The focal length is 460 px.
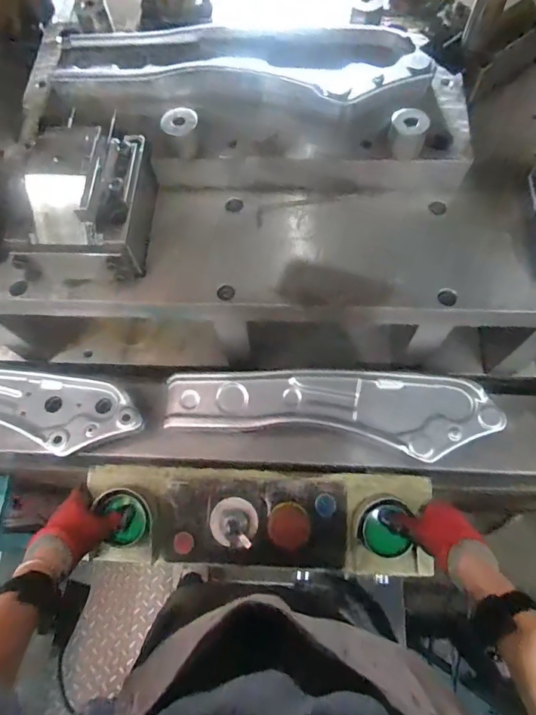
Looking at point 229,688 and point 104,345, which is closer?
point 229,688

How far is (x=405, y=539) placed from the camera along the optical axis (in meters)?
0.608

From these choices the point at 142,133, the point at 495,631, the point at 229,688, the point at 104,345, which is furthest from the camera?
the point at 104,345

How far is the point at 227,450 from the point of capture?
2.221ft

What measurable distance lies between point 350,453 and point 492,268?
31.2cm

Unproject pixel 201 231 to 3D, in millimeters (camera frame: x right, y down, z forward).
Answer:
(-79, -149, 544)

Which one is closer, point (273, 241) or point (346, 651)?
point (346, 651)

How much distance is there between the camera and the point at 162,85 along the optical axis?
1.759ft

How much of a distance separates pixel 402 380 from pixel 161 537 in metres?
0.408

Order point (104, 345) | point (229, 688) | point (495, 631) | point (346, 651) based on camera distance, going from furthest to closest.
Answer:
point (104, 345)
point (495, 631)
point (346, 651)
point (229, 688)

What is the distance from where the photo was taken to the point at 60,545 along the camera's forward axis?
548 millimetres

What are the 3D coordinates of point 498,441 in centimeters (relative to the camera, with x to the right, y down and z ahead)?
(37.0, 13.5, 73.8)

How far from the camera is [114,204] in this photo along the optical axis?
471 millimetres

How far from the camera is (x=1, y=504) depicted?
108.4cm

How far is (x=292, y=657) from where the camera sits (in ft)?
0.898

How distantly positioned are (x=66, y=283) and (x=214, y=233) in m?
0.176

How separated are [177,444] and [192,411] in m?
0.069

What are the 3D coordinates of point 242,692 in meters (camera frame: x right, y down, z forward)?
(-0.015, 0.192, 0.264)

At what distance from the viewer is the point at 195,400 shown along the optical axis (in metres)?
0.636

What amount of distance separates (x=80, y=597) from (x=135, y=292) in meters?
0.367

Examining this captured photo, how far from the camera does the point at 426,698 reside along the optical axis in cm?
27.7

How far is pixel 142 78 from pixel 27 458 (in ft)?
3.019

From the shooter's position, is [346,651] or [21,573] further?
[21,573]
